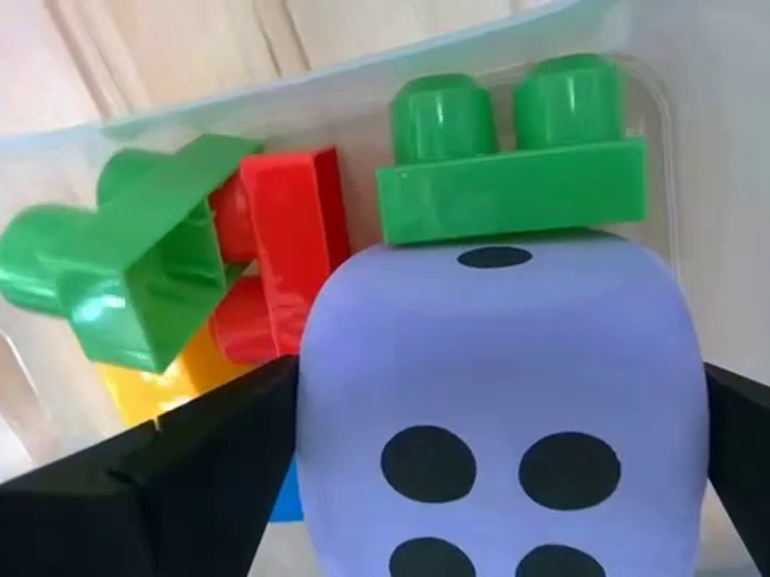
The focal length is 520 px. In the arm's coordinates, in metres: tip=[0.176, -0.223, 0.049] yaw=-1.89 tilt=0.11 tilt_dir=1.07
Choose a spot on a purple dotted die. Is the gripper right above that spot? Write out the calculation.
Purple dotted die: at (502, 401)
Where the gripper would land: (497, 379)
Error right in the picture ≈ 0.001 m
Error up in the picture ≈ 0.007 m, after correcting for the viewing angle (in raw pixels, the point is below the landing spot)
Picture right, in the arm's axes = (cos(yaw), sin(yaw)) = (cos(-1.89), sin(-1.89)) = (-0.314, -0.949)
Picture up, in the arm's axes = (-sin(yaw), cos(yaw)) = (0.949, -0.314)
Move = error right × picture right + error up × picture up = 0.001 × (-0.314, -0.949) + 0.007 × (0.949, -0.314) = (0.006, -0.003) m
Target = tip + move = (0.176, -0.223) + (0.006, -0.003) = (0.182, -0.226) m
Length of the move = √(0.006² + (-0.003)²) = 0.007 m
Lined up (within 0.02 m)? 0.007 < 0.02, so yes
